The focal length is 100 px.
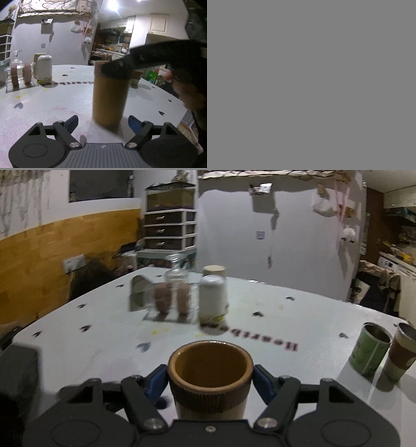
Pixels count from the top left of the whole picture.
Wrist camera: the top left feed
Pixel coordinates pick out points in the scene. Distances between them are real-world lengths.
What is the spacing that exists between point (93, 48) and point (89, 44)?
2320 millimetres

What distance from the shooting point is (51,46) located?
97.2cm

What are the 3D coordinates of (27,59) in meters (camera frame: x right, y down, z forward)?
(-0.936, -0.427, 0.868)

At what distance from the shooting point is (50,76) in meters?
0.317

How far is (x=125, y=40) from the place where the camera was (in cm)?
217.7

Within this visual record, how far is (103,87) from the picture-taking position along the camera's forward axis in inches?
6.32

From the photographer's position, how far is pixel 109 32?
8.915 feet

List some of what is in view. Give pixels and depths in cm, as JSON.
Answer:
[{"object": "tall tan cup", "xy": [110, 98], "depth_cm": 16.5}, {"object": "white bottle", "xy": [44, 69], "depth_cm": 29.1}, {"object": "white table", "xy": [51, 103], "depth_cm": 22.2}]

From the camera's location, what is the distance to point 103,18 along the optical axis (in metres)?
2.357

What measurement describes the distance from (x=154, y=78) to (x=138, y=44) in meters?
0.788

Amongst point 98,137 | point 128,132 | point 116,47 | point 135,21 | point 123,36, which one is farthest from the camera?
point 116,47

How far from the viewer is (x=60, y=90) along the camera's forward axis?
29.2cm

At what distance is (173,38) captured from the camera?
110.3 cm

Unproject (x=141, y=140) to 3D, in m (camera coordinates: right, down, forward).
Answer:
(0.030, 0.036, 0.065)

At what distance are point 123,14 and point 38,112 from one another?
2648 millimetres

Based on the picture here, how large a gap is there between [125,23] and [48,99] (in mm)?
2663

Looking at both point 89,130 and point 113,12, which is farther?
point 113,12

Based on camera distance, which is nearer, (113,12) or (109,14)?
(113,12)
